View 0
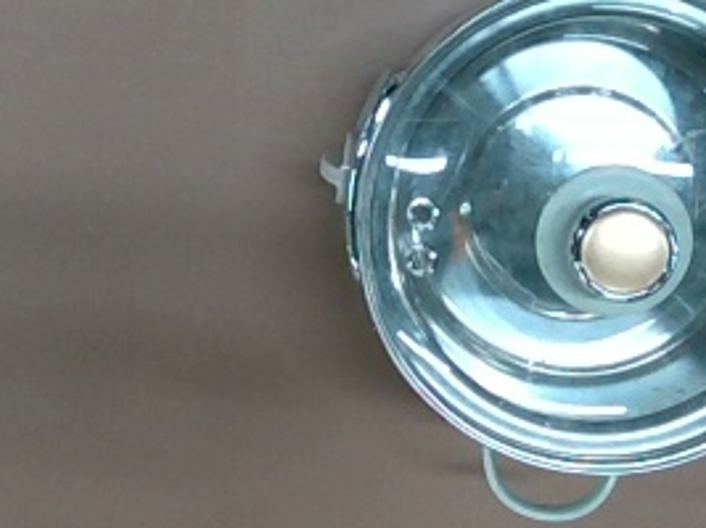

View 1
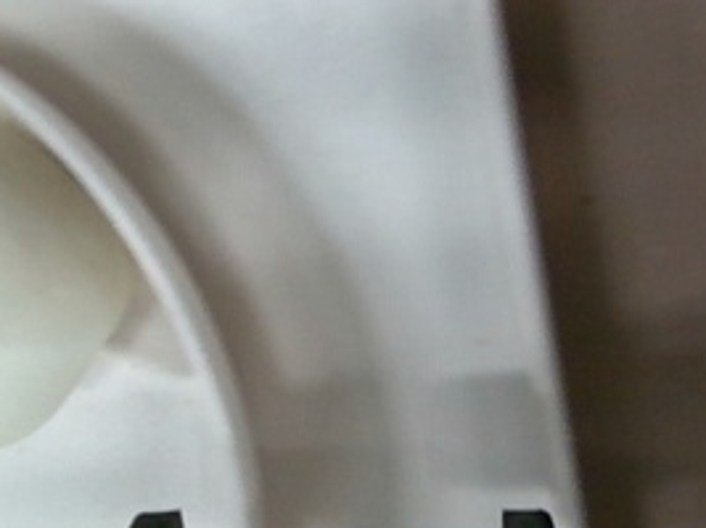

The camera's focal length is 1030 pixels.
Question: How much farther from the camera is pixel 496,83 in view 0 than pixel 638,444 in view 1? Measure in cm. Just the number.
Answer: 38

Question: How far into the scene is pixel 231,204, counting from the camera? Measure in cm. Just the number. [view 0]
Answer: 63

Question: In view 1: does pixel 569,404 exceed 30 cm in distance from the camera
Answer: no

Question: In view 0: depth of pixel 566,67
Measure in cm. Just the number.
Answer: 56

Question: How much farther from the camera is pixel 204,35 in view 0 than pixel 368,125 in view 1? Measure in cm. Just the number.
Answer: 43

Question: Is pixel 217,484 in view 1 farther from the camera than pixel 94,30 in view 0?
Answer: no

